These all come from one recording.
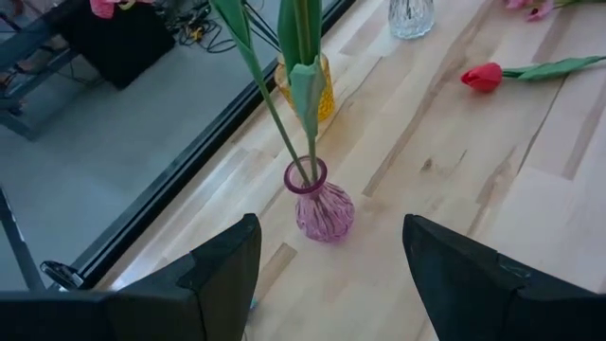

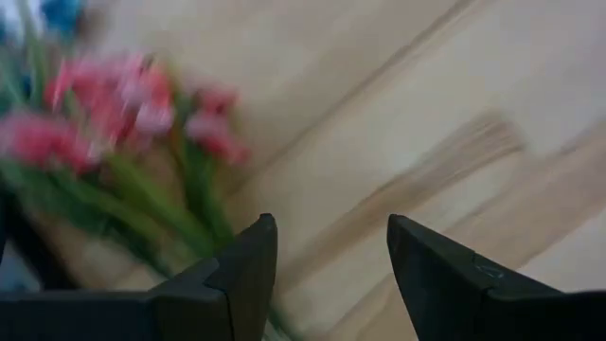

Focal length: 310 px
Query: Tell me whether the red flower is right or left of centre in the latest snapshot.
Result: left
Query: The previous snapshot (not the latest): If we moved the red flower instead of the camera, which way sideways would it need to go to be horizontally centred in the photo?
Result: left
